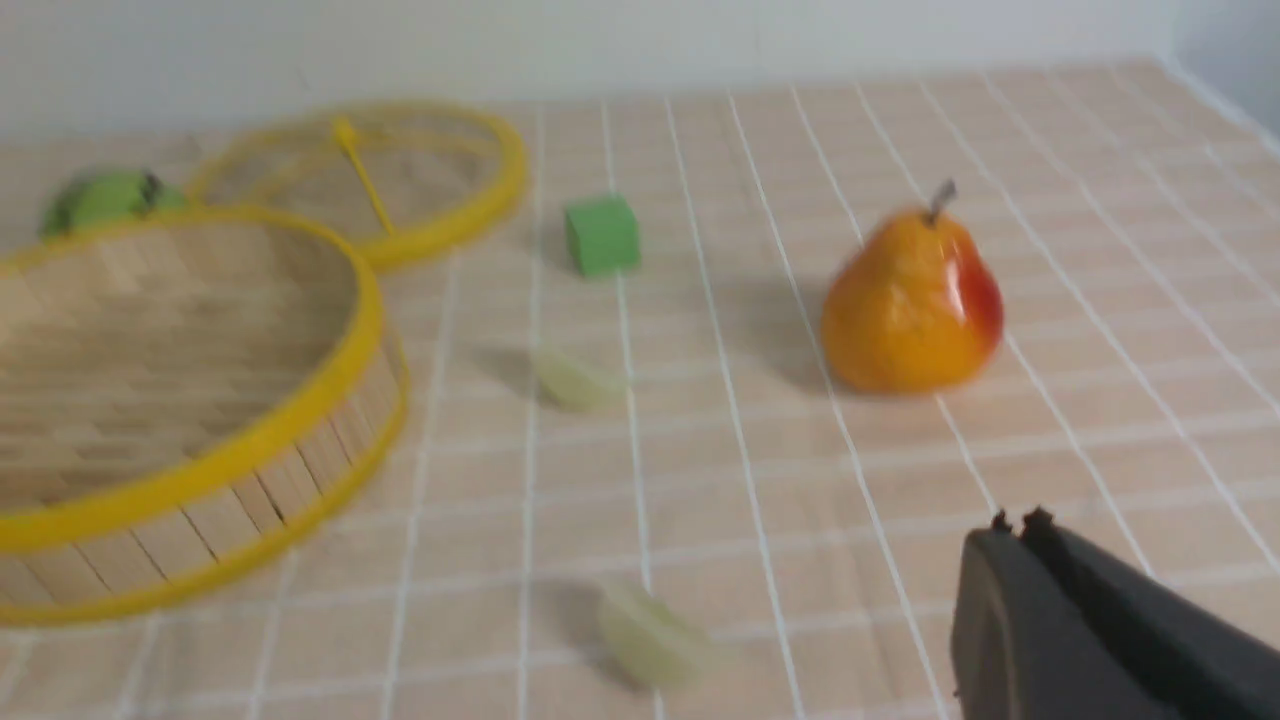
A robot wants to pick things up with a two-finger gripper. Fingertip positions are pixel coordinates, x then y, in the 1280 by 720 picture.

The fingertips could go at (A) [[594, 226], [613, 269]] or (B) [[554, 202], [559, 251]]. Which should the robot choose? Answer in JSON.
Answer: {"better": "A", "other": "finger_hits_object"}

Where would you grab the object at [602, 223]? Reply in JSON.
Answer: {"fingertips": [[551, 230], [658, 268]]}

